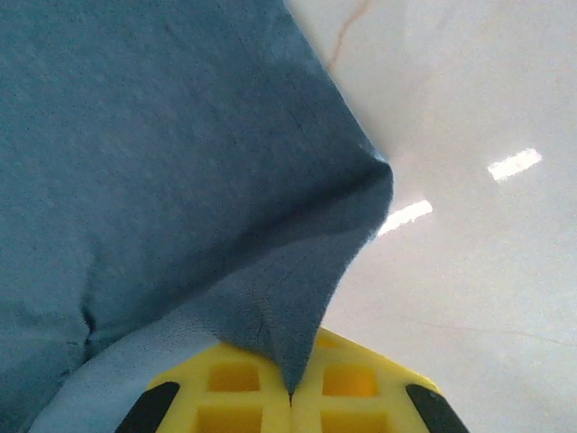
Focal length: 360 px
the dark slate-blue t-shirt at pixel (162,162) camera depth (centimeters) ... 13
